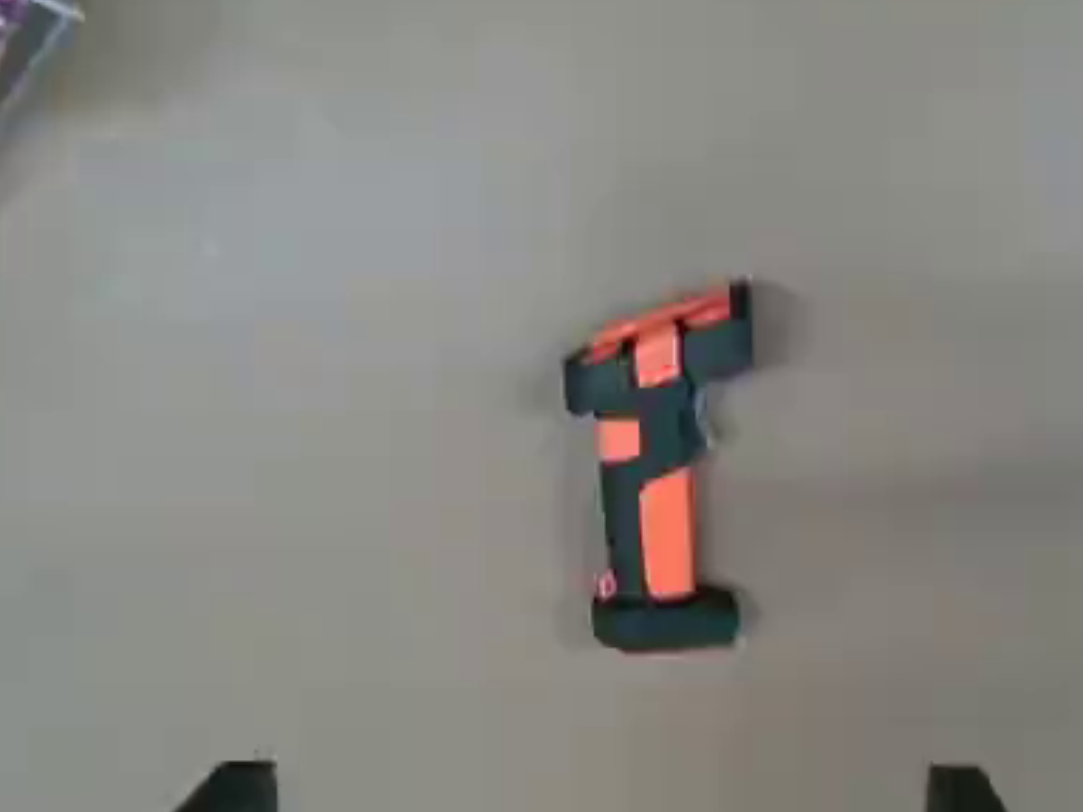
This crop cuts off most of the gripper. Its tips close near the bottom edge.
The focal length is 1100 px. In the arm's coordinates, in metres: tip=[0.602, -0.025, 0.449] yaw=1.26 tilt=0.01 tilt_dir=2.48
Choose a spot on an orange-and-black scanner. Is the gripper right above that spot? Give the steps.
Orange-and-black scanner: at (646, 366)
Going straight down, the gripper lands at: (659, 435)
Offset right in the picture ≈ -0.006 m
Offset up in the picture ≈ 0.036 m
Picture right, in the arm's axes = (cos(yaw), sin(yaw)) = (cos(1.26), sin(1.26)) = (0.306, 0.952)
Picture up, in the arm's axes = (-sin(yaw), cos(yaw)) = (-0.952, 0.306)
Move = offset right * picture right + offset up * picture up = -0.006 * (0.306, 0.952) + 0.036 * (-0.952, 0.306) = (-0.036, 0.005) m
Goal = tip + move = (0.602, -0.025) + (-0.036, 0.005) = (0.566, -0.020) m
Length of the move = sqrt((-0.036)^2 + 0.005^2) = 0.036 m
Lined up (within 0.02 m)? 0.036 >= 0.02, so no
